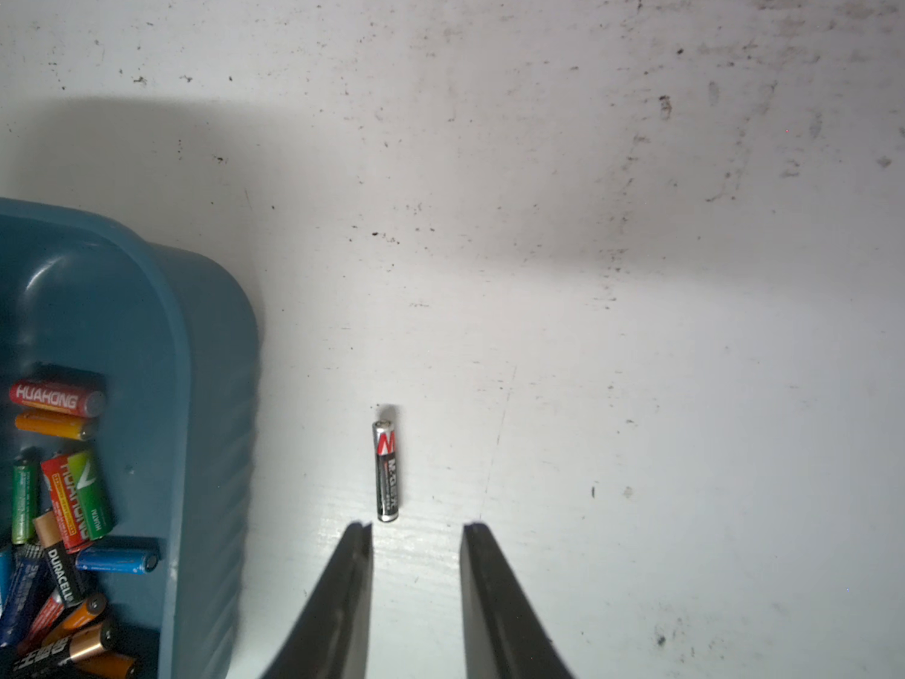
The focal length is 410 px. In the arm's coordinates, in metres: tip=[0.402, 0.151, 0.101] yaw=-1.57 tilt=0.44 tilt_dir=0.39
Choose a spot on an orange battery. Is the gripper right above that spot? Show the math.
Orange battery: pixel (36, 420)
Spot straight below the gripper: (442, 422)
Error right in the image ≈ -0.215 m
Error up in the image ≈ -0.010 m
Image right, in the arm's axes = (cos(yaw), sin(yaw)) = (cos(-1.57), sin(-1.57)) = (0.001, -1.000)
Image up, in the arm's axes = (-sin(yaw), cos(yaw)) = (1.000, 0.001)
Move = error right × image right + error up × image up = -0.215 × (0.001, -1.000) + (-0.010) × (1.000, 0.001) = (-0.010, 0.215) m
Goal = tip + move = (0.402, 0.151) + (-0.010, 0.215) = (0.392, 0.366) m
Length of the move = √((-0.010)² + 0.215²) = 0.215 m
Lined up (within 0.02 m)? 0.215 ≥ 0.02, so no
